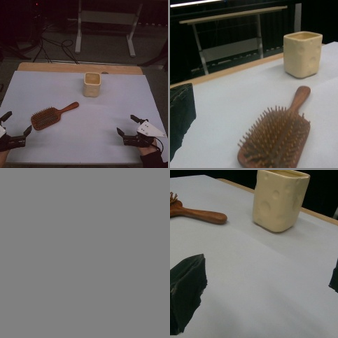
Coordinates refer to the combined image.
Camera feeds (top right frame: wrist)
Distance of the cup at (302, 54) relative to the spot at (258, 26)? (Unit: cm) Round it. Just the number.
Answer: 160
How far does the camera sit from the cup at (302, 54)? (Unit: cm) Round it. Just the number.
Answer: 39
Let me know the depth of the hairbrush at (277, 135). (Unit: cm) Round it. Just the number.
Answer: 22
Determine whether the spot at (333, 35) is located at a distance greater than 45 cm from the camera.
Answer: yes
Which is farther away in this picture, the spot at (250, 26) or the spot at (326, 83)?
Answer: spot at (250, 26)
Give me the range from the camera to the spot at (329, 119). (Unit: cm) Round it. Just the number.
Answer: 28
